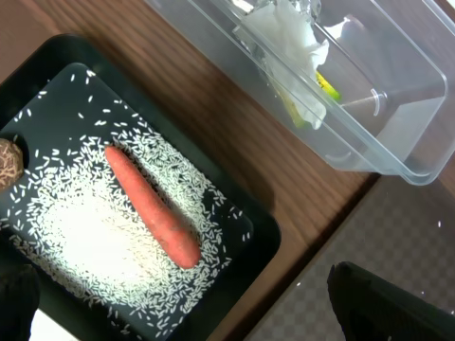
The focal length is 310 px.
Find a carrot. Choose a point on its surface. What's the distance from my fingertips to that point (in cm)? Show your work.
Where the fingertips would meet: pixel (181, 280), depth ≈ 9.5 cm
Carrot: pixel (169, 230), depth ≈ 27.7 cm
Forward = object depth − fingertip depth = 27.7 − 9.5 = 18.2 cm
Right of the fingertips ≈ -1.3 cm
Down from the fingertips ≈ 2.0 cm
Distance = √(forward² + right² + down²) = √(18.2² + (-1.3)² + 2.0²) = 18.4 cm
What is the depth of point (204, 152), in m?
0.29
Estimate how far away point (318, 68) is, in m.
0.34
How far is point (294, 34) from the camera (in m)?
0.29
